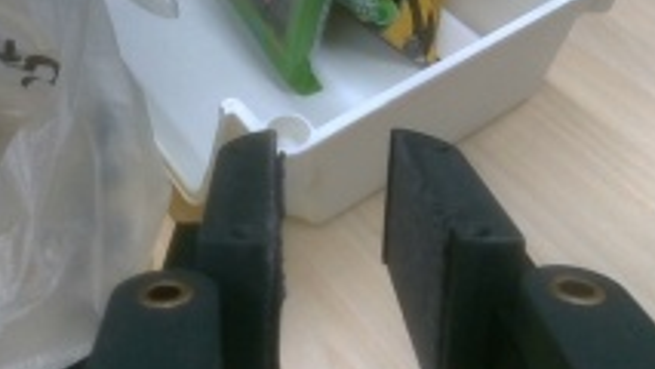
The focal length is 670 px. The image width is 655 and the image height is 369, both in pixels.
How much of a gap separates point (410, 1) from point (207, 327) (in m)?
0.303

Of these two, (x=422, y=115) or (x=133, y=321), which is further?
(x=422, y=115)

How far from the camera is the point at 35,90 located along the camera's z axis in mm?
277

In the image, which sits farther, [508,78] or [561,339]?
[508,78]

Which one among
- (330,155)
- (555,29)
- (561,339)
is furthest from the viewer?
(555,29)

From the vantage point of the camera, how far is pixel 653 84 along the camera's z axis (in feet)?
1.181

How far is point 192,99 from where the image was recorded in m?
0.340

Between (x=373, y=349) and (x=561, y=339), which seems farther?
(x=373, y=349)

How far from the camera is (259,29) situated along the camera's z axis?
347 mm

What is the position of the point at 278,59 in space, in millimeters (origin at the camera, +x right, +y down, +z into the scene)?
(-25, -64, 338)

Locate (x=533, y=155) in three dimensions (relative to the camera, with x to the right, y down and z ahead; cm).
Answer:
(9.8, -1.5, 33.0)

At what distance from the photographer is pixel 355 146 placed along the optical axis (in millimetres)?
254

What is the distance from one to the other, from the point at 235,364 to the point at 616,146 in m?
0.300

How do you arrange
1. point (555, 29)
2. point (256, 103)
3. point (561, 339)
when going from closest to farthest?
point (561, 339) → point (555, 29) → point (256, 103)

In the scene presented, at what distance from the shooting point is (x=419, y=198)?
88 millimetres

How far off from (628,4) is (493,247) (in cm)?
37.4

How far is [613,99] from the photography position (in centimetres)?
35.2

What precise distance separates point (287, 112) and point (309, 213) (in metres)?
0.070

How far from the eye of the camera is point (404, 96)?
0.812ft

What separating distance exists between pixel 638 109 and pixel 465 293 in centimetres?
31.1

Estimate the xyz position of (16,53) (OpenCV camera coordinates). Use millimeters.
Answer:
(-129, -54, 265)

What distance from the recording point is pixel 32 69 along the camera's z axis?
0.266 meters

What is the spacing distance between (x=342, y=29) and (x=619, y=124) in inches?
5.93
